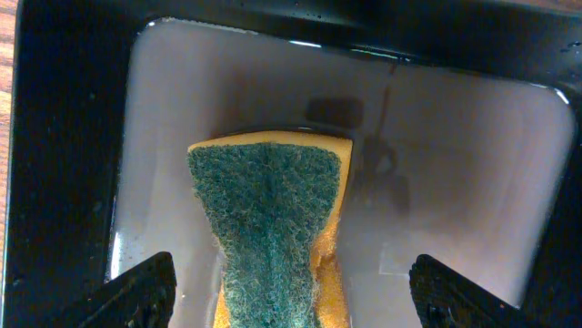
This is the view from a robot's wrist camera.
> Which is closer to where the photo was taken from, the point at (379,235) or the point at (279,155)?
the point at (279,155)
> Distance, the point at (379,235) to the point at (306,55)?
about 3.0 inches
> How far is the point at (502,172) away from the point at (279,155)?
about 3.4 inches
